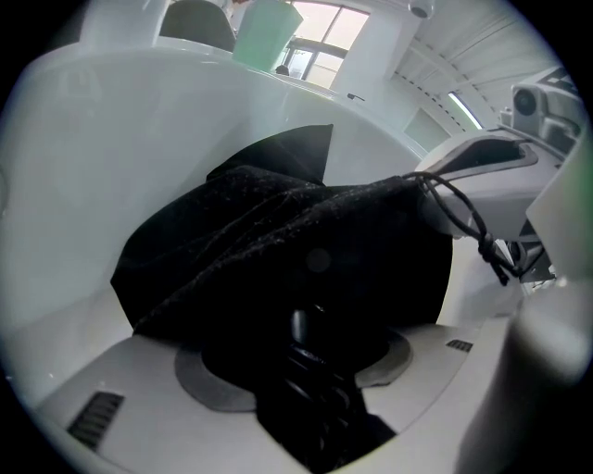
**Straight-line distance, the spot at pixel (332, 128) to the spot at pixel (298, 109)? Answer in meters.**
0.054

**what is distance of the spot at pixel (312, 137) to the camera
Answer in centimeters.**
14.9

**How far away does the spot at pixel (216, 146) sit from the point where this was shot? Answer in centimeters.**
10.2

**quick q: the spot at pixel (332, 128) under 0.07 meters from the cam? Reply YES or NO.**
NO

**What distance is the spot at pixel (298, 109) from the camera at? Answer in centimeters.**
15.2

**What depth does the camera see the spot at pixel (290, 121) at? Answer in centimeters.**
16.3

